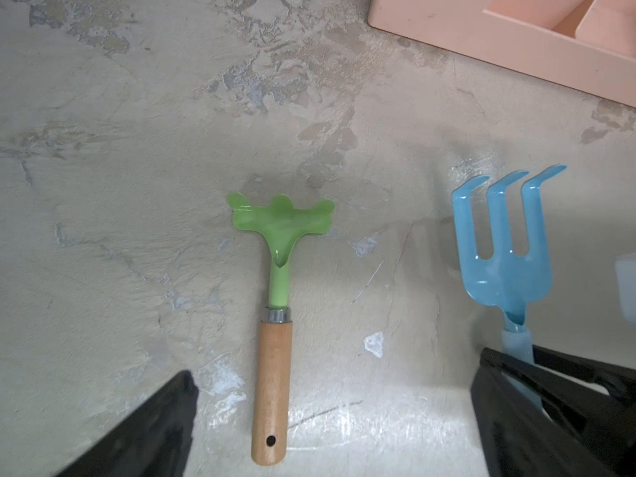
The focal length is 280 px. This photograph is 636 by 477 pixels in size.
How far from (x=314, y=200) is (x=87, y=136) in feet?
0.558

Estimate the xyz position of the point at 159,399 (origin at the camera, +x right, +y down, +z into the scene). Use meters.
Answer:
(-0.044, 0.042, 0.086)

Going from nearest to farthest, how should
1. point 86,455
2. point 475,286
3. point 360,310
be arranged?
point 86,455 → point 475,286 → point 360,310

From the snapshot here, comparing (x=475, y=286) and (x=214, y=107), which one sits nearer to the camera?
(x=475, y=286)

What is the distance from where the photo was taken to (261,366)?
7.54 inches

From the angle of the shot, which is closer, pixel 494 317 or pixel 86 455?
pixel 86 455

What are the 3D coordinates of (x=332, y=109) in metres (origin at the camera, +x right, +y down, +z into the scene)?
(0.013, -0.101, 0.233)

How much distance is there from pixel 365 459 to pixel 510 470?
154 mm

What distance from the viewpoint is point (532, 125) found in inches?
9.60

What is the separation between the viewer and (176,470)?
9.1cm

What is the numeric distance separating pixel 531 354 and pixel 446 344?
55 mm

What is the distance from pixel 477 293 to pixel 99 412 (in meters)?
0.260

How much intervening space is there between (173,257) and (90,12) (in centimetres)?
19.3

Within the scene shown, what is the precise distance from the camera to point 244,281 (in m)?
0.215

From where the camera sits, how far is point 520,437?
7.4 cm

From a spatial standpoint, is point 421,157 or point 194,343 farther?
point 421,157

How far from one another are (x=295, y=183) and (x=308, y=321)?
0.099 metres

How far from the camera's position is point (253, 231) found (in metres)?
0.219

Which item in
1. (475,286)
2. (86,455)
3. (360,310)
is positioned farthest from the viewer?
(360,310)

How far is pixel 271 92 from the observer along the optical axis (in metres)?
0.231

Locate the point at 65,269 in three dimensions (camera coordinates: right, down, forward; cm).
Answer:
(-17.0, 1.9, 20.8)

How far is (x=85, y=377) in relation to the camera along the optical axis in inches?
7.95

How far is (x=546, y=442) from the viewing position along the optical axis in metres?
0.065
